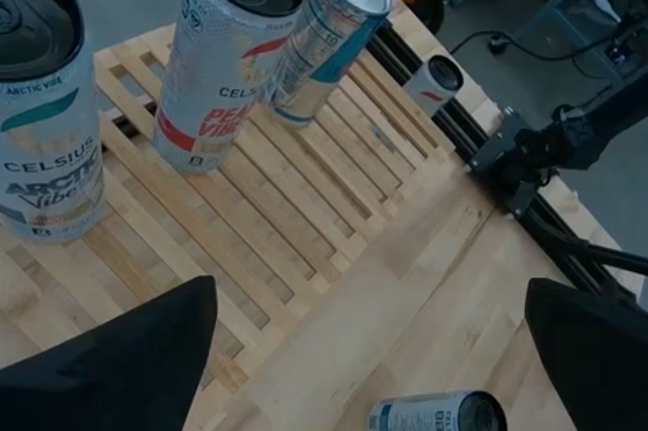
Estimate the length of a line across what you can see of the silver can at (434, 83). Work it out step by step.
Real size: about 5.5 cm
Endpoints: (419, 68), (450, 98)
Apparent size = sqrt((450 - 419)^2 + (98 - 68)^2) = 43 px
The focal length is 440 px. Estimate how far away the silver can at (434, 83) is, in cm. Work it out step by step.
Depth = focal length * real size / apparent size = 440 * 5.5 / 43 = 56.3 cm
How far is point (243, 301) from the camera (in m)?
0.313
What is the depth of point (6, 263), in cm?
25.3
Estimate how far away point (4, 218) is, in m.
0.236
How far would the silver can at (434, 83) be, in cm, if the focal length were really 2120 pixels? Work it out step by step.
Depth = focal length * real size / apparent size = 2120 * 5.5 / 43 = 271.2 cm
